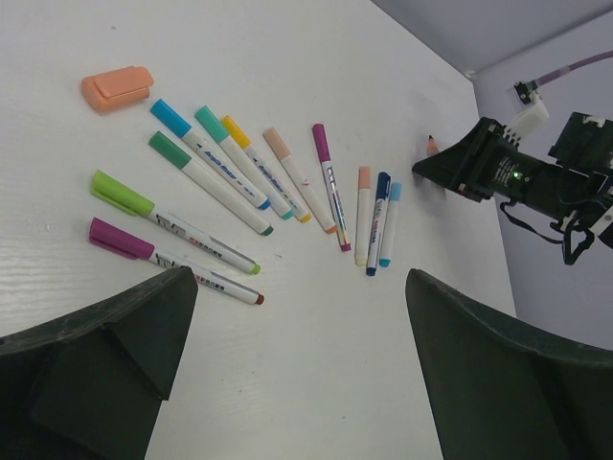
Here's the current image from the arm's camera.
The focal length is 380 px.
### Is the lime green cap seen at (x=105, y=187) on the gripper's right or left side?
Left.

### Is the blue cap seen at (x=163, y=110) on the gripper's right or left side?
Left.

### Is the magenta cap seen at (x=105, y=235) on the gripper's right or left side?
Left.

### Is the teal cap seen at (x=207, y=119) on the gripper's right or left side?
Left.

### What is the depth gap between the gripper fingertips and the magenta cap seen at (x=105, y=235), along the approach direction only?
Around 6.4 cm.

### tcp to the teal cap seen at (x=207, y=119) along the approach axis, how far
Around 18.5 cm.

### What forward distance along the tool axis separates the fingertips from the blue cap seen at (x=163, y=110)?
Around 16.6 cm.

